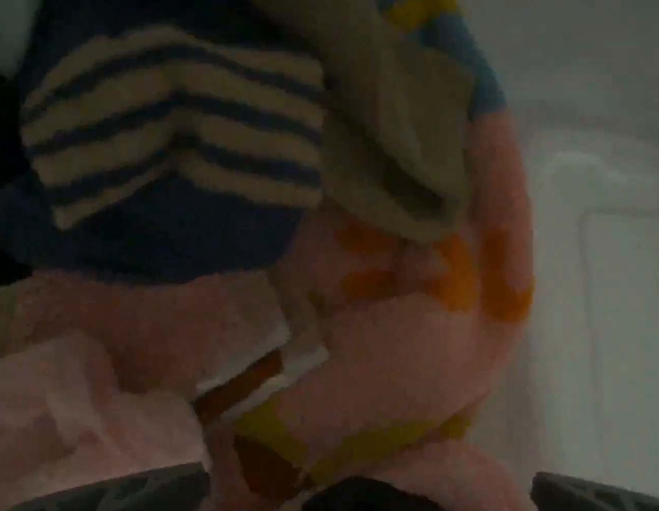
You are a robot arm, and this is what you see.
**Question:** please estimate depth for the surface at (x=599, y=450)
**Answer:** 25.6cm

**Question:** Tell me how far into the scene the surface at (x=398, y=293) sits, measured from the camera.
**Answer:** 18.4cm

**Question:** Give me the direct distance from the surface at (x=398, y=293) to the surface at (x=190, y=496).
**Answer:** 10.8cm

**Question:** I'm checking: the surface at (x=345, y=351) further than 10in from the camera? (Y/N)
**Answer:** N

